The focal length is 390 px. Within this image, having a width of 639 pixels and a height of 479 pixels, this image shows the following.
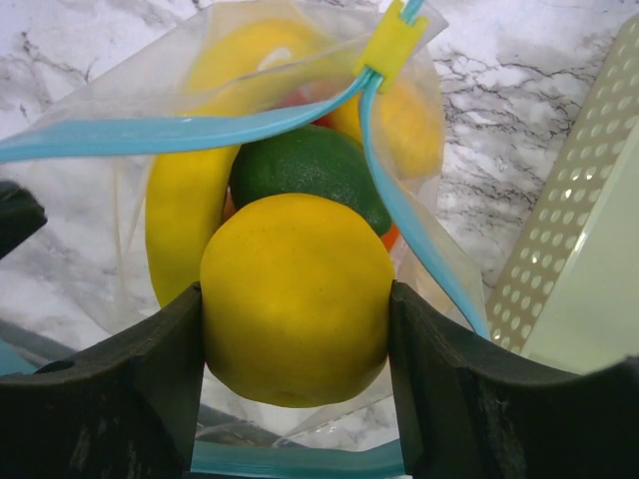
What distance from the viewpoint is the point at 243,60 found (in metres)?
0.153

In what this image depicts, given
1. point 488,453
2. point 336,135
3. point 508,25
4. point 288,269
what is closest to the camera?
point 488,453

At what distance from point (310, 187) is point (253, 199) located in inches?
1.00

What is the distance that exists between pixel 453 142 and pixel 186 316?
245mm

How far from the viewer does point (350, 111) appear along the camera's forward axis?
17.3 centimetres

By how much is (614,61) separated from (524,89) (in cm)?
5.5

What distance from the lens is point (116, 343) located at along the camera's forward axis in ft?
0.293

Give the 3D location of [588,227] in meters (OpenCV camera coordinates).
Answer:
(0.146, -0.008, 0.213)

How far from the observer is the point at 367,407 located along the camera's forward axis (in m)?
0.324

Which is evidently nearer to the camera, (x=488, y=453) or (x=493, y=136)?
(x=488, y=453)

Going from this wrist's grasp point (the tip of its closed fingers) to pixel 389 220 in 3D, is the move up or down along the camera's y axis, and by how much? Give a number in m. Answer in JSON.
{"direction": "up", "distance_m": 0.030}

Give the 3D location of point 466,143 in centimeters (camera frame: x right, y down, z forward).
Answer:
(10.7, -7.4, 28.9)

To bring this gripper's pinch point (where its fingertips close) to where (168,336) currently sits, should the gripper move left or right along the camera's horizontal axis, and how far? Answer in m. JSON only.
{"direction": "left", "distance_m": 0.031}

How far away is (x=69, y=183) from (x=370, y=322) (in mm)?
288

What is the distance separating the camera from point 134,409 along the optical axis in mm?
75

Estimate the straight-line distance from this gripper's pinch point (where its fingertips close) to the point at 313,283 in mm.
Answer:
35

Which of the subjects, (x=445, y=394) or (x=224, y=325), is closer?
(x=445, y=394)

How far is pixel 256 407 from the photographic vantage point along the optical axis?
32.7cm

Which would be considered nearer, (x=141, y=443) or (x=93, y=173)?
(x=141, y=443)

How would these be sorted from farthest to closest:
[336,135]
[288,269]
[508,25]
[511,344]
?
1. [508,25]
2. [511,344]
3. [336,135]
4. [288,269]

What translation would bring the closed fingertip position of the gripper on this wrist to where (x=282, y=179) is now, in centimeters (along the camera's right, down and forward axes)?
(-1.1, -4.5, 1.1)

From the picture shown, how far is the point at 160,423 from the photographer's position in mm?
87

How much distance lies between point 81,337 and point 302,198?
28.6 centimetres

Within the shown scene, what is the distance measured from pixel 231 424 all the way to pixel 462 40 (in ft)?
1.157

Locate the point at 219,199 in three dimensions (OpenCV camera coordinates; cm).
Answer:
(-4.2, -1.8, 16.1)

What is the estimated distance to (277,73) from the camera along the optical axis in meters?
0.149

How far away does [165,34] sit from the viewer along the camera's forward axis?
0.282 metres
